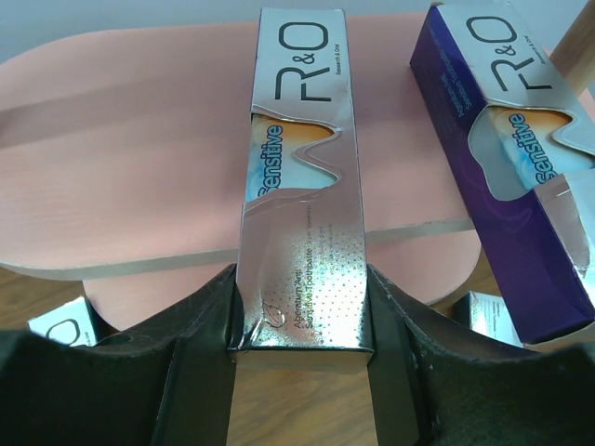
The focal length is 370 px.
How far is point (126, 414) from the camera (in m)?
0.060
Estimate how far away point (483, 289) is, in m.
0.376
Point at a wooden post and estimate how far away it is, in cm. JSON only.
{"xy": [573, 56], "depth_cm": 21.3}
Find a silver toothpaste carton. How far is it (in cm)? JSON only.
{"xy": [302, 318], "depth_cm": 11.9}
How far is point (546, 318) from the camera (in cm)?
14.2
